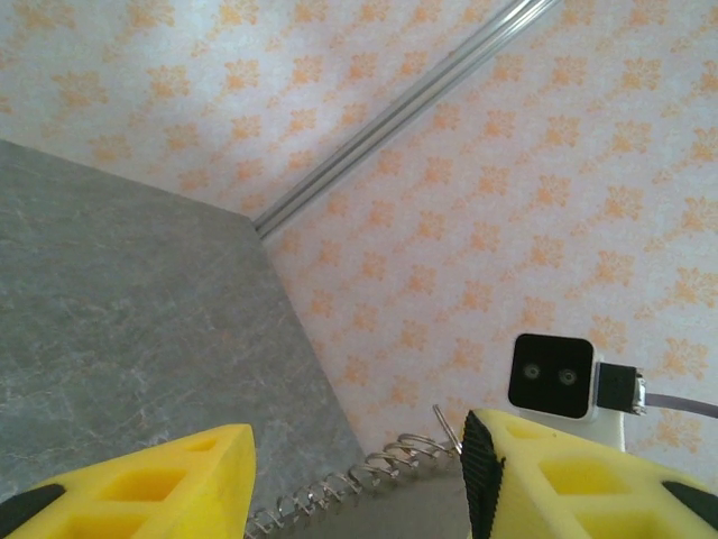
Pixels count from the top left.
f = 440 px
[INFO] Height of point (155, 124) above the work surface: 0.10 m
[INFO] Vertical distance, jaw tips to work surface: 0.33 m
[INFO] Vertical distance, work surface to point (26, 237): 0.00 m
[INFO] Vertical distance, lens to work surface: 0.38 m
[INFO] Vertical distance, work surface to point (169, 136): 0.09 m
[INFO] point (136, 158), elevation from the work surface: 0.03 m
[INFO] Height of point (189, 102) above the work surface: 0.15 m
